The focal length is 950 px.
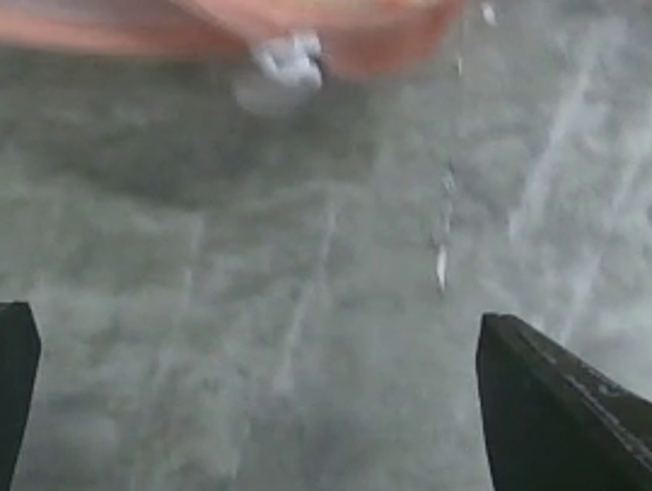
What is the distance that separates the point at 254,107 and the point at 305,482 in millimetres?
87

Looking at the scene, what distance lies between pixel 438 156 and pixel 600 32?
7.0 centimetres

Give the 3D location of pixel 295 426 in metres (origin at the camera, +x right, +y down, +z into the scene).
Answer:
(-0.007, 0.042, 0.219)

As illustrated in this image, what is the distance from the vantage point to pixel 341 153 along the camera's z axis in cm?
22.9

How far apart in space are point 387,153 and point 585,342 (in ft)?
0.263

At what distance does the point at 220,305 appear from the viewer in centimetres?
21.2

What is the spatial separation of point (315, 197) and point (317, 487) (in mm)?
68

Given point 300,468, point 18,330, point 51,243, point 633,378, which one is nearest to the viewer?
point 18,330

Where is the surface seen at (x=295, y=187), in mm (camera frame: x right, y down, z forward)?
(-7, -14, 222)

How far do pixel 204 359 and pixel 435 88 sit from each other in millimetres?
92

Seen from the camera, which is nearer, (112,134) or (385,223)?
(112,134)

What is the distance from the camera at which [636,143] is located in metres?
0.278

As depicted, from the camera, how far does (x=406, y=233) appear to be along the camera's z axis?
0.237 m

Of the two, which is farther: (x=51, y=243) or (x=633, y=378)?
(x=633, y=378)

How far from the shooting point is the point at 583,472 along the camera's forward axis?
0.100m

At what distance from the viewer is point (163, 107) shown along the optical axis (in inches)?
8.16

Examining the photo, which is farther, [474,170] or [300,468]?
[474,170]

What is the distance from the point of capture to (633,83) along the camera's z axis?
27.8 cm

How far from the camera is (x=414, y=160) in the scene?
0.239 metres

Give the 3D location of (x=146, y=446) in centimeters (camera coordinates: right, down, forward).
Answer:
(-3.9, 4.3, 20.2)

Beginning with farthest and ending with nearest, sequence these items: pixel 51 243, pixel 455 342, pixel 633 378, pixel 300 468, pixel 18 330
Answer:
pixel 633 378 → pixel 455 342 → pixel 300 468 → pixel 51 243 → pixel 18 330

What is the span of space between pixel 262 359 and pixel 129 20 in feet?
0.280

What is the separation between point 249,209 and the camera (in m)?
0.217
